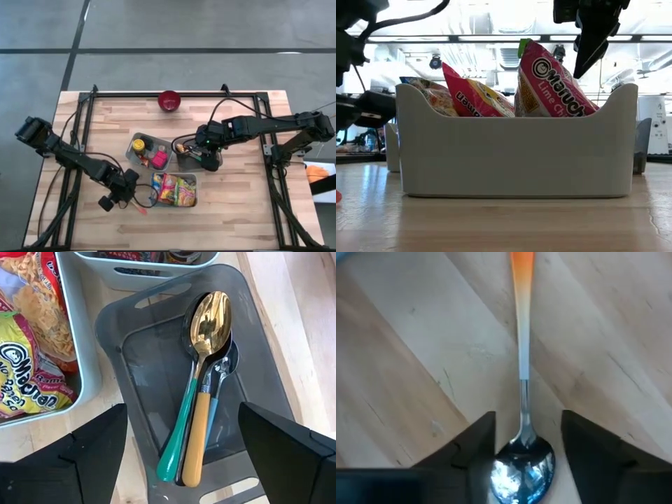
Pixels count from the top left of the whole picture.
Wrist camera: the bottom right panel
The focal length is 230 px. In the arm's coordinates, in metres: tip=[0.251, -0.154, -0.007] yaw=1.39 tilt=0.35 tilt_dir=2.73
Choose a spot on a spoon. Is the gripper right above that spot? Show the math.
Spoon: at (523, 392)
Going straight down, the gripper lands at: (527, 417)
Offset right in the picture ≈ -0.002 m
Offset up in the picture ≈ 0.013 m
Picture right, in the arm's axes = (cos(yaw), sin(yaw)) = (cos(1.39), sin(1.39)) = (0.180, 0.984)
Picture up, in the arm's axes = (-sin(yaw), cos(yaw)) = (-0.984, 0.180)
Move = offset right · picture right + offset up · picture up = -0.002 · (0.180, 0.984) + 0.013 · (-0.984, 0.180) = (-0.013, 0.000) m
Goal = tip + move = (0.251, -0.154) + (-0.013, 0.000) = (0.238, -0.154) m
Length of the move = √((-0.013)² + 0.000²) = 0.013 m
Lined up (within 0.02 m)? 0.013 < 0.02, so yes
